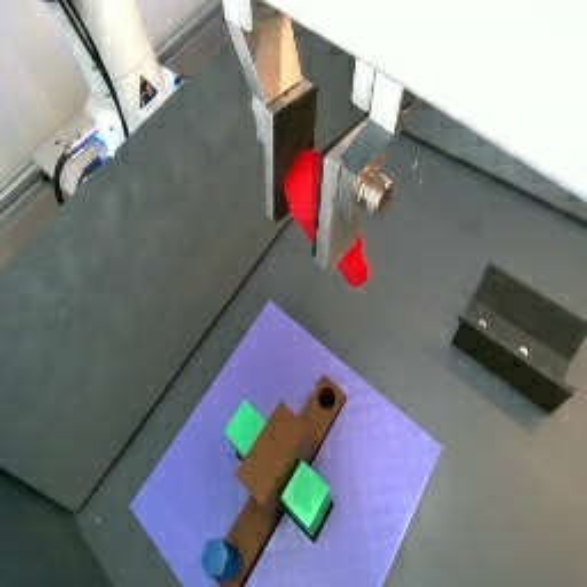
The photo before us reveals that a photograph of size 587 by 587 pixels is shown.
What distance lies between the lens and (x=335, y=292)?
50.9 centimetres

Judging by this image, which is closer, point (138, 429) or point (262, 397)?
point (262, 397)

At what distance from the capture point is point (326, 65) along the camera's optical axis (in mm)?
596

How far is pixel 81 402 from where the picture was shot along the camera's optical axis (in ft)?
1.39

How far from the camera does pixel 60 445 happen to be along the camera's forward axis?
41.3 cm

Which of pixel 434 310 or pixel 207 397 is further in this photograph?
pixel 434 310

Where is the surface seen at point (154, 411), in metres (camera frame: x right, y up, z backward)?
(-0.173, -0.113, -0.469)

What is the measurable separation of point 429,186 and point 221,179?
325mm

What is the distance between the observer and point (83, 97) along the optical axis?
2.751 feet

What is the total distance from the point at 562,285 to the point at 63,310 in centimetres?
62.9

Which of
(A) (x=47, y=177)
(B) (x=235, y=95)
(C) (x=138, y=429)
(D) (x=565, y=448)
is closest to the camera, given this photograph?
(D) (x=565, y=448)

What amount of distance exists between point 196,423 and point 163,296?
0.14m

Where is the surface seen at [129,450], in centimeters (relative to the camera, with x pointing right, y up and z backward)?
(-19.9, -14.7, -45.2)

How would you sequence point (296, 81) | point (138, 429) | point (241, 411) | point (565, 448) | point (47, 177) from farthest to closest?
point (47, 177), point (138, 429), point (565, 448), point (241, 411), point (296, 81)

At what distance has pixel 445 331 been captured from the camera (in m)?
0.47

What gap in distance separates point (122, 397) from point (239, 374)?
15.6 centimetres

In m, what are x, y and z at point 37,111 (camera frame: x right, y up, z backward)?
(-0.541, 0.302, -0.773)

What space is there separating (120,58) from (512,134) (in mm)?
588

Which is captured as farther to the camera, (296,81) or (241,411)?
(241,411)

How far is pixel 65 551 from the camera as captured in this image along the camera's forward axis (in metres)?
0.38

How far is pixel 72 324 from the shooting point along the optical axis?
1.370ft

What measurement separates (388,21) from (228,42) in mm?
505

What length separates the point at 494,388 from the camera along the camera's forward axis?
429mm
